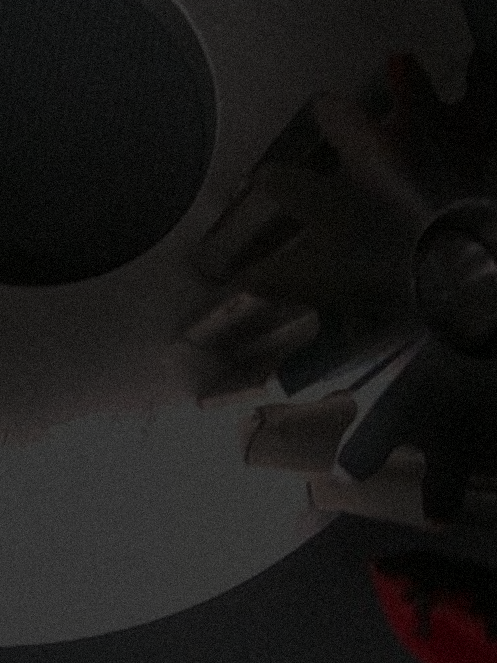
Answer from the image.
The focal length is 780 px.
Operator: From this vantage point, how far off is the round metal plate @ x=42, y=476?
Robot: approx. 0.094 m
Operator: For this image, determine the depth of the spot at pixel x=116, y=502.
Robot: approx. 0.096 m
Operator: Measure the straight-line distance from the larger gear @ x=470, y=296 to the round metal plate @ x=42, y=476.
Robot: approx. 0.054 m
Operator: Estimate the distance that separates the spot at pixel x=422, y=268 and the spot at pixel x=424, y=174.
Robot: approx. 0.010 m
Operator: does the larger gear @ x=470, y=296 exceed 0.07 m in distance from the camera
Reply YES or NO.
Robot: YES
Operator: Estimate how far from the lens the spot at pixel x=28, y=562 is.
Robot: approx. 0.092 m
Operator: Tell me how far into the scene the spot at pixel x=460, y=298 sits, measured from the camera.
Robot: approx. 0.085 m
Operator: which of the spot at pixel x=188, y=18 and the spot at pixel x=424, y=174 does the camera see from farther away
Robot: the spot at pixel x=188, y=18
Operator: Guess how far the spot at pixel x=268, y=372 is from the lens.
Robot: approx. 0.081 m
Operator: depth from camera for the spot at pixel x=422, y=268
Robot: approx. 0.083 m
